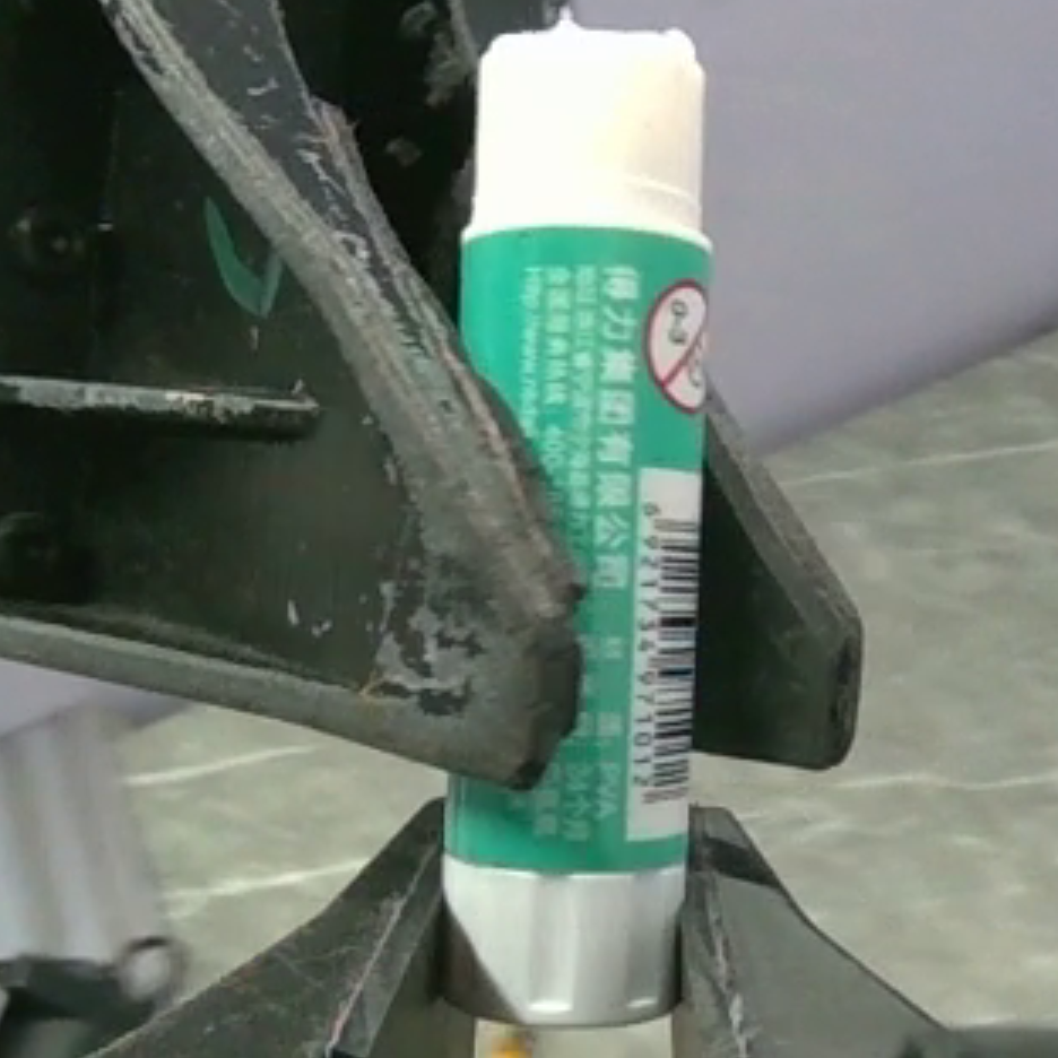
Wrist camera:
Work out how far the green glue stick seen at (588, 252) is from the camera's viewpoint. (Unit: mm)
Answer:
109 millimeters, roughly.
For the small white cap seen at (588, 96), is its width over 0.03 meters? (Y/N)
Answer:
N
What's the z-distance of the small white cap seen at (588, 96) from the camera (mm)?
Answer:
Roughly 110 millimeters from the viewpoint.
